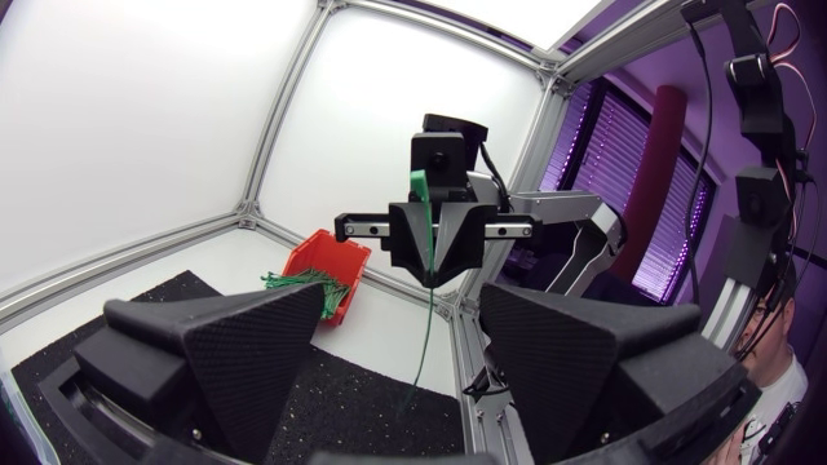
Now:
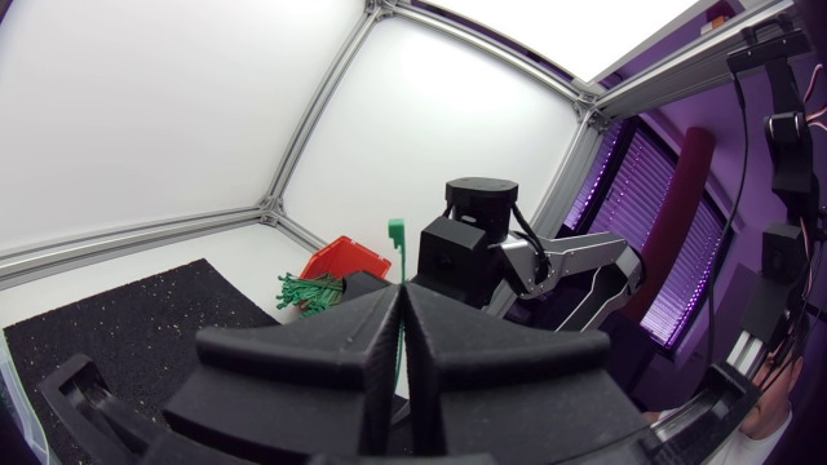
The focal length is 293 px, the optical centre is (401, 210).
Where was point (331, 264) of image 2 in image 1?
[312, 258]
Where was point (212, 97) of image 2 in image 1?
[177, 109]
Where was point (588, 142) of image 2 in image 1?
[554, 109]
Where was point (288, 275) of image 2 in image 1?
[270, 274]
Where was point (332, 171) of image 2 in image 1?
[304, 166]
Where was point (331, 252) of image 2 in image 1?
[310, 246]
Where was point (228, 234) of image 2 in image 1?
[209, 242]
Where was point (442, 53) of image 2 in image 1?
[399, 37]
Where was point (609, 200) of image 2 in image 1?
[586, 165]
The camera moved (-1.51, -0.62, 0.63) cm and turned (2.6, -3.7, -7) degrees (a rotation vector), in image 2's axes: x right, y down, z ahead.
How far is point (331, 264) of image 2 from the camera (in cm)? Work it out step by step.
In image 1: (312, 258)
Lens distortion: small
Corrected for the turn = (312, 258) rotated by (-2.6, 3.7, 7) degrees = (326, 261)
Shift in x = 326 − 331 = -5 px, too small to triangulate
Depth ≈ 71.8 cm
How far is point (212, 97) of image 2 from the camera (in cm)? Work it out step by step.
In image 1: (177, 109)
Lens distortion: too large to triangulate
Depth ≈ 46.1 cm
